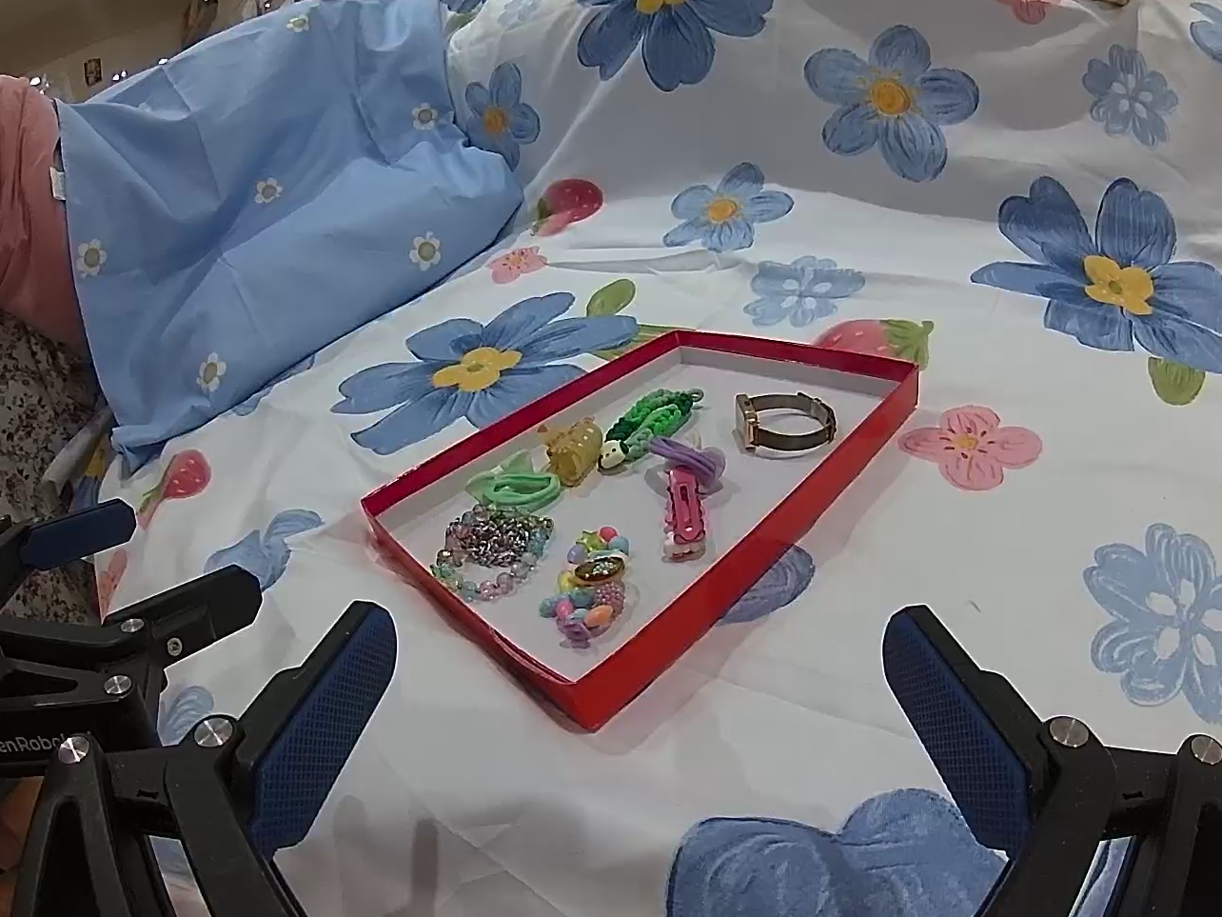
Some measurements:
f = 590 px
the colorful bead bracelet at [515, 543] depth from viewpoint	0.295 m.
